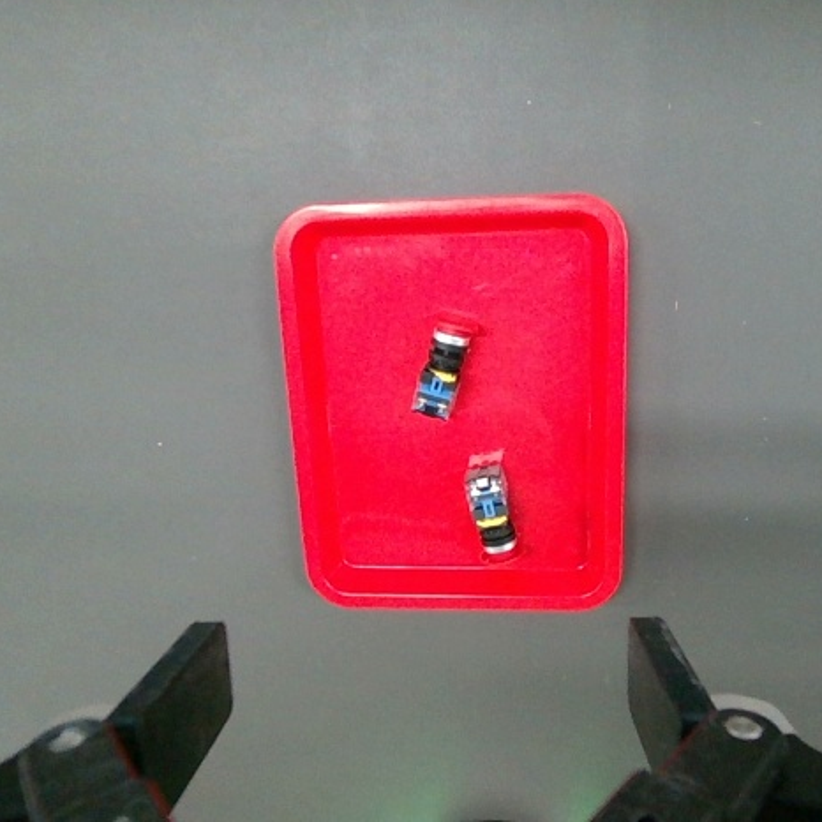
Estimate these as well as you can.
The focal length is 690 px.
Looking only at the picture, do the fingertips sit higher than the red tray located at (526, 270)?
No.
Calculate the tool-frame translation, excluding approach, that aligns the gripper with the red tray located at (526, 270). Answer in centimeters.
Shift 5.0 centimeters to the right and 13.5 centimeters up.
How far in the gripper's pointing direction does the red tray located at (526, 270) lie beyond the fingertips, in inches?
15.1 inches or so.
